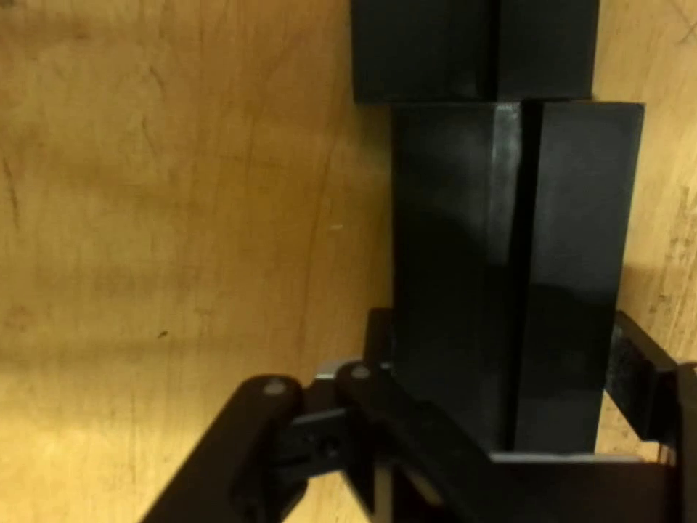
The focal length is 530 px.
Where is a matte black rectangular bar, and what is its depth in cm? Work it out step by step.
Pixel: (589, 142)
Edges: (530, 272), (619, 282)
Apparent size = √((619 − 530)² + (282 − 272)²) = 90 px
Actual size ≈ 2.4 cm
Depth = focal length × actual size ÷ apparent size = 530 × 2.4 ÷ 90 = 14.1 cm
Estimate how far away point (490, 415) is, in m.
0.157
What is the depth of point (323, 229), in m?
0.163
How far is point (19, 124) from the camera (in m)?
0.150
